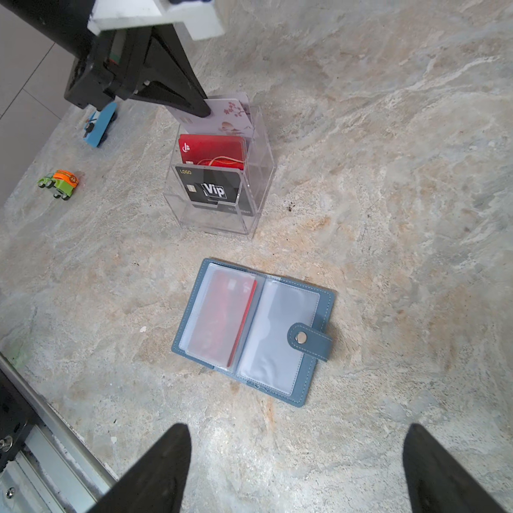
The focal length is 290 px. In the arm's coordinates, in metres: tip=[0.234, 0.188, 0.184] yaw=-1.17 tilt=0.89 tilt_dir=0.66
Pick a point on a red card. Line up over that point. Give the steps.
Red card: at (225, 317)
Where the gripper would land: (349, 415)
Gap right in the image ≈ -0.118 m
Gap up in the image ≈ 0.086 m
Image right, in the arm's axes = (cos(yaw), sin(yaw)) = (cos(-1.17), sin(-1.17)) = (0.390, -0.921)
Image up, in the arm's axes = (-sin(yaw), cos(yaw)) = (0.921, 0.390)
Move = gap right × image right + gap up × image up = -0.118 × (0.390, -0.921) + 0.086 × (0.921, 0.390) = (0.033, 0.142) m
Target = tip + move = (0.234, 0.188) + (0.033, 0.142) = (0.267, 0.330) m
Distance to move = √(0.033² + 0.142²) = 0.146 m
Lined up before moving (within 0.02 m)? 0.146 ≥ 0.02, so no
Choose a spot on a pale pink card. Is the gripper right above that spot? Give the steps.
Pale pink card: at (230, 116)
Where the gripper would land: (349, 415)
Gap right in the image ≈ -0.093 m
Gap up in the image ≈ 0.274 m
Image right, in the arm's axes = (cos(yaw), sin(yaw)) = (cos(-1.17), sin(-1.17)) = (0.390, -0.921)
Image up, in the arm's axes = (-sin(yaw), cos(yaw)) = (0.921, 0.390)
Move = gap right × image right + gap up × image up = -0.093 × (0.390, -0.921) + 0.274 × (0.921, 0.390) = (0.216, 0.193) m
Target = tip + move = (0.234, 0.188) + (0.216, 0.193) = (0.450, 0.381) m
Distance to move = √(0.216² + 0.193²) = 0.290 m
Lined up (within 0.02 m)? 0.290 ≥ 0.02, so no
